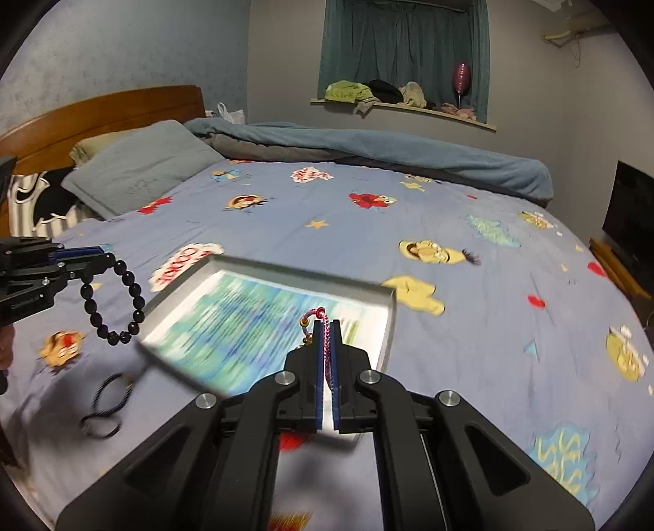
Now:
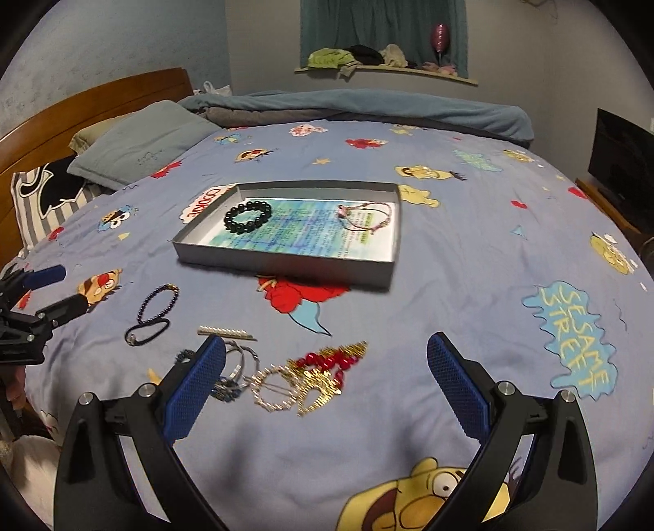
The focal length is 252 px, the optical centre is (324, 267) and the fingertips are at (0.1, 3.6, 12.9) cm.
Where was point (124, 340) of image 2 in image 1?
[80, 426]
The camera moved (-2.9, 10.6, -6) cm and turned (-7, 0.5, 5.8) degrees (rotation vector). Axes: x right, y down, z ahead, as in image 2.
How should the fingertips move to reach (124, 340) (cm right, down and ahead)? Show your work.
Same point in image 1: (80, 426)
Lens distortion: too large to triangulate
Estimated depth ~ 21.7 cm
Right of the camera ~ -23.5 cm
Down from the camera ~ 8.5 cm
Offset = (right, down, depth) - fingertips = (-23.5, 8.5, 21.7) - (0.1, 3.6, 12.9) = (-23.6, 4.9, 8.8) cm
Would closing now pinch that exact spot? no
